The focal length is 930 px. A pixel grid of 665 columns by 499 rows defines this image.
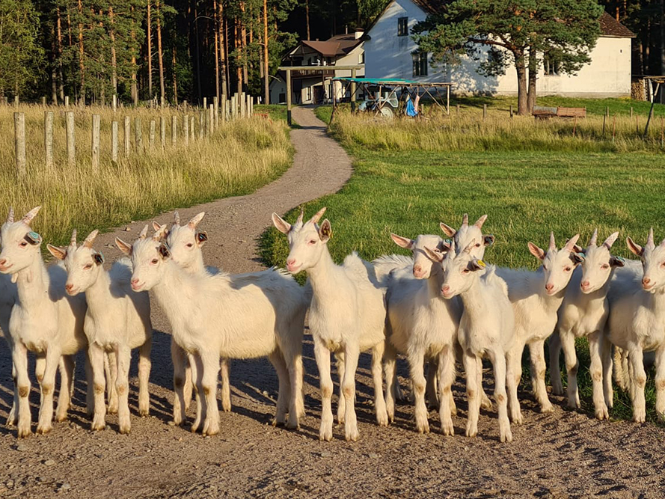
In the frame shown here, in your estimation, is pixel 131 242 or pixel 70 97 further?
pixel 70 97

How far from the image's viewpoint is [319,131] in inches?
1786

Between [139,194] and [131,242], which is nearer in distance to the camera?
[131,242]

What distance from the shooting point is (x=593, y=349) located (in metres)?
7.51

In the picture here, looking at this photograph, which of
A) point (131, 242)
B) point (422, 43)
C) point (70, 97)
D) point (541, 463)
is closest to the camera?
point (541, 463)

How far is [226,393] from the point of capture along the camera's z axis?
7672 millimetres

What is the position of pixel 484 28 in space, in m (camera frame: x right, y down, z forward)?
(8.08, -11.78, 49.72)

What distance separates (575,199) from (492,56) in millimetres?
40279

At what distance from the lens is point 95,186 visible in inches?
709

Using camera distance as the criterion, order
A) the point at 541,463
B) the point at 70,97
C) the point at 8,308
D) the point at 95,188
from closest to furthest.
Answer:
the point at 541,463
the point at 8,308
the point at 95,188
the point at 70,97

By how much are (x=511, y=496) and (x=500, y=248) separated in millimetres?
7876

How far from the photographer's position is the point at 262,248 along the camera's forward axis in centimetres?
1411

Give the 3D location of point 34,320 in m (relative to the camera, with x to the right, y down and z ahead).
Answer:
(-2.23, 0.53, 6.98)

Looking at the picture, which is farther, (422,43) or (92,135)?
(422,43)

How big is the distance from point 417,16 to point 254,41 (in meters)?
16.2

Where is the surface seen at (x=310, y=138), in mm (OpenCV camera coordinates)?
(-991, -4922, 41246)

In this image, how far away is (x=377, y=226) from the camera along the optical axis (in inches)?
620

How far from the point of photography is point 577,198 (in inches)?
783

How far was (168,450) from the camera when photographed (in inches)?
258

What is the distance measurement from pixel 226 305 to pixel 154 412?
1.12 metres

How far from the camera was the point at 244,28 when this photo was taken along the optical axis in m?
77.2

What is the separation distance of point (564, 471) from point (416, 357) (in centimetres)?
149

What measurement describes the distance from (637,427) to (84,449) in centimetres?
404
